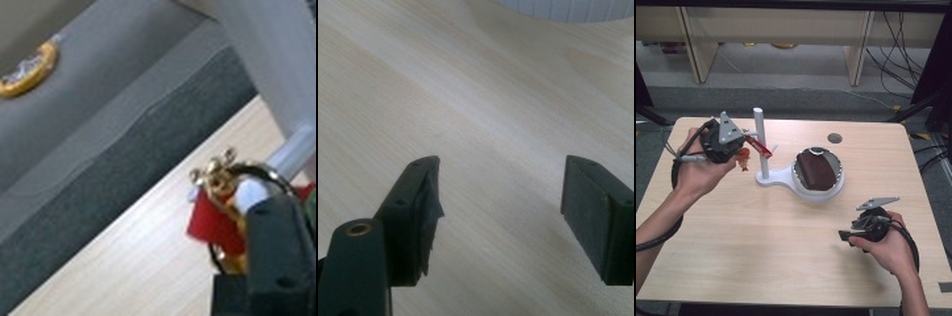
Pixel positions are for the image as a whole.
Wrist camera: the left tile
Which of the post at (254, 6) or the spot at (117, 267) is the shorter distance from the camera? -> post at (254, 6)
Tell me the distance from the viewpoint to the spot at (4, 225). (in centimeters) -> 181.4
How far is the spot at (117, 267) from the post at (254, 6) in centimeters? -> 31.2
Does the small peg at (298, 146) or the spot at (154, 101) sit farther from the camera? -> spot at (154, 101)
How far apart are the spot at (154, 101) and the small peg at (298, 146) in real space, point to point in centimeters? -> 171.5
